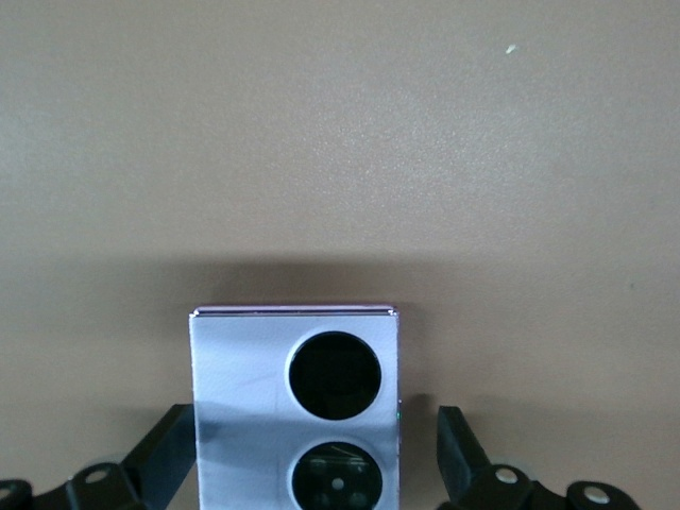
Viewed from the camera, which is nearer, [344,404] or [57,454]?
[344,404]

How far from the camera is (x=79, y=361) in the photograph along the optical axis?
159 millimetres

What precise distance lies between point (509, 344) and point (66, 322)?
0.169m

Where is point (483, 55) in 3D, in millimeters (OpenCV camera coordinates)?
(50, -72, 144)

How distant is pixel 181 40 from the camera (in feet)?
0.477

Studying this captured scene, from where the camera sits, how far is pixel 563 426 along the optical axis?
0.514 ft

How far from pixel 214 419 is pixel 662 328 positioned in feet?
0.545

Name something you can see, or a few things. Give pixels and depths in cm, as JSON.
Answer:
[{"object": "lilac-white phone", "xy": [295, 409], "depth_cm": 14.0}]

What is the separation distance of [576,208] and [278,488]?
146mm

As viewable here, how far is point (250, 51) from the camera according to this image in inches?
5.72

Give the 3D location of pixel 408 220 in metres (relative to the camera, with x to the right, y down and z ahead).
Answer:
(0.024, -0.014, 0.151)

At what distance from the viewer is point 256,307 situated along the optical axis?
0.148m

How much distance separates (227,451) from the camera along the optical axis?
0.467ft

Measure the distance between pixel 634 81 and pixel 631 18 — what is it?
21 mm

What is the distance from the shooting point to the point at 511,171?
0.485 feet

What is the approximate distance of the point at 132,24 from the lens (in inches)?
5.72
